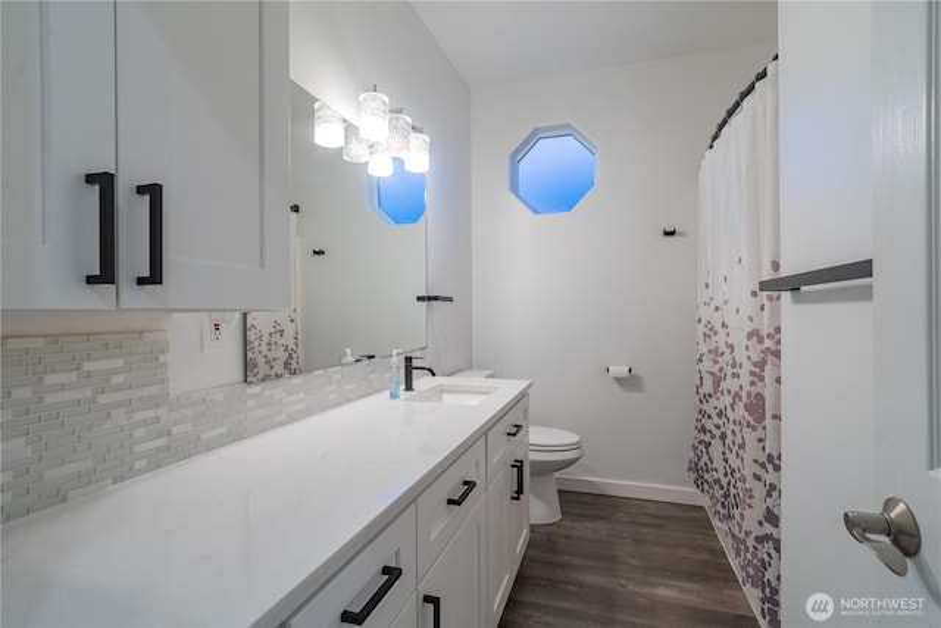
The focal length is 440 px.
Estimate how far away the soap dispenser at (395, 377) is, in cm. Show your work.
Endpoints: (396, 349), (395, 399)
Real size ≈ 19.8 cm
Size in pixels = √((396 - 395)² + (399 - 349)²) = 50 px
Distance from the camera = focal length × real size / size in pixels = 440 × 19.8 / 50 = 174.2 cm
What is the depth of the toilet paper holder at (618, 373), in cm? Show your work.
Endpoints: (606, 371), (633, 371)
Real size ≈ 17.2 cm
Size in pixels = 633 - 606 = 27 px
Distance from the camera = focal length × real size / size in pixels = 440 × 17.2 / 27 = 280.3 cm
